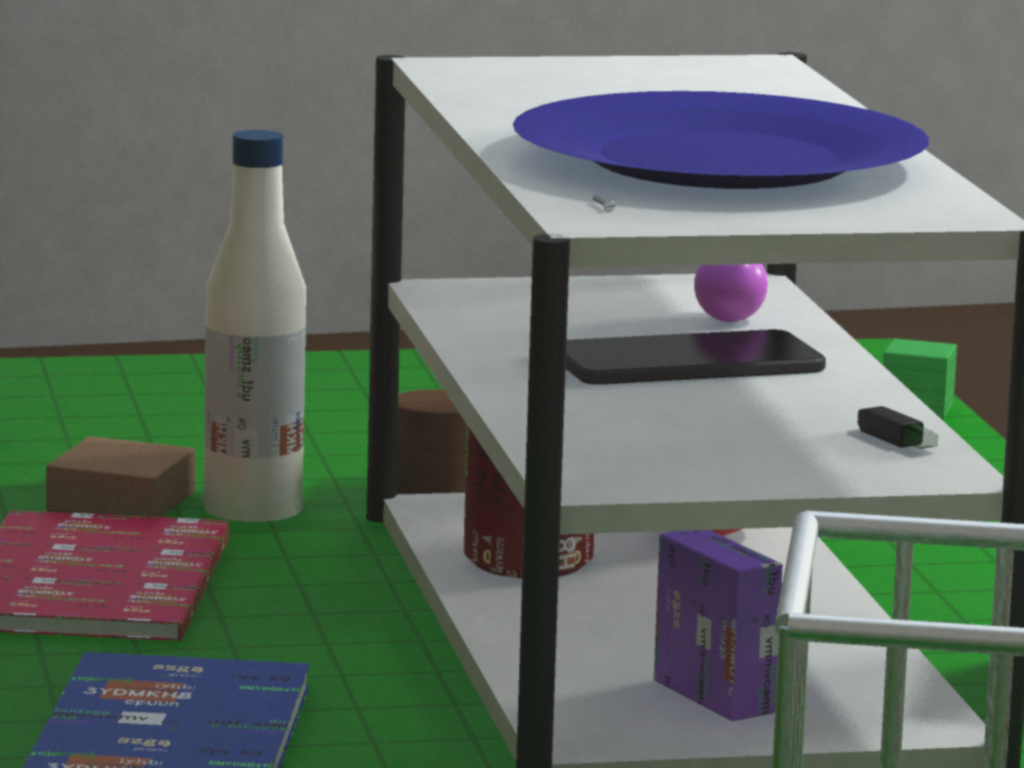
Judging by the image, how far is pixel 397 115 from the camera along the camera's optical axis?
2.362 m

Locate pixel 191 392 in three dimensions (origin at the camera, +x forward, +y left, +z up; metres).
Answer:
(2.698, 0.215, -0.006)

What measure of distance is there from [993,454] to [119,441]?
1.870 ft

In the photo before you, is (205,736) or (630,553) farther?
(630,553)

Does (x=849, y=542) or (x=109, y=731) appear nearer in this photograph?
(x=109, y=731)

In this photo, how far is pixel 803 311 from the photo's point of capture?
7.712ft

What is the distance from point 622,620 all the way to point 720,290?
21.0 cm

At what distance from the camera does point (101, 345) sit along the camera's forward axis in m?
5.649

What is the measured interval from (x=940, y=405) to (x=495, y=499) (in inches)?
20.24

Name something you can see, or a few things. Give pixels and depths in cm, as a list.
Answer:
- box [120, 478]: 241.0 cm
- book [105, 573]: 228.0 cm

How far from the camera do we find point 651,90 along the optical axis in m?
2.287

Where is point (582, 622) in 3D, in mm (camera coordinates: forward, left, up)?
(2209, -39, -131)

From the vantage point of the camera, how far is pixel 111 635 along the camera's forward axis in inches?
86.86

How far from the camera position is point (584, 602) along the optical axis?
2243 millimetres

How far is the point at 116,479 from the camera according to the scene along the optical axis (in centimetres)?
241.1

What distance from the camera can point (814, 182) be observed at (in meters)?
2.058

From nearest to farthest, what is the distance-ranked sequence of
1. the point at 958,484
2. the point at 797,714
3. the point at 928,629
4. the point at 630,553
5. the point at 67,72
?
the point at 928,629, the point at 797,714, the point at 958,484, the point at 630,553, the point at 67,72

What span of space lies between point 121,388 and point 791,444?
74.6 centimetres
